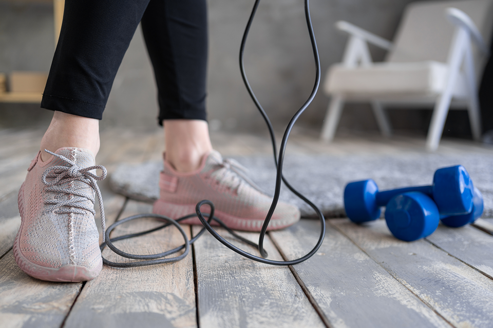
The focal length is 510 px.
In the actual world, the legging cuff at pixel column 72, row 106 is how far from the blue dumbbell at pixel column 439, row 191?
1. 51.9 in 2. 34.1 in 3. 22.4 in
3.
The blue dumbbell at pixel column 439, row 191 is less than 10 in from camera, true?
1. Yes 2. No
2.
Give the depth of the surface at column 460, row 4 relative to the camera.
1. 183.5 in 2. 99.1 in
2.
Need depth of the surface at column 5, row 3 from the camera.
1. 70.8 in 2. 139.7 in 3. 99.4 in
3.
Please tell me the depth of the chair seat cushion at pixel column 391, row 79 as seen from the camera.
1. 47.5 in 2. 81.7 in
2.
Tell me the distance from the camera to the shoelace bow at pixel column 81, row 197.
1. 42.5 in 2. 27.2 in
2.
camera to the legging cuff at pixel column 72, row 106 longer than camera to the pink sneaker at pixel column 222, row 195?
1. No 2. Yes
1.
